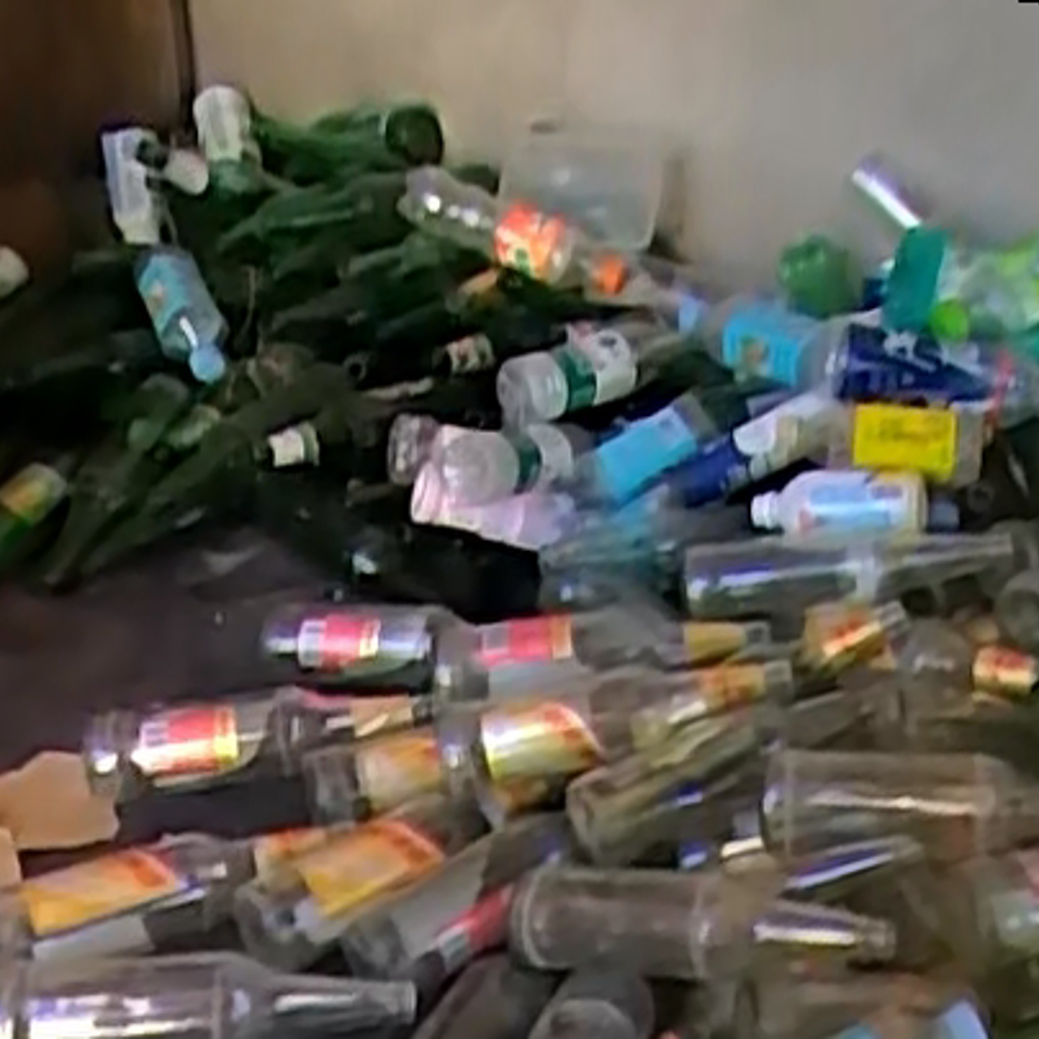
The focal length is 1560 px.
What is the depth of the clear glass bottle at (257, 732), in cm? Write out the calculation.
Opposite edges: (84, 755), (430, 708)
Actual size ≈ 26.9 cm
Apparent size = sqrt((430 - 84)^2 + (755 - 708)^2) = 349 px
Depth = focal length * actual size / apparent size = 1560 * 26.9 / 349 = 120.2 cm
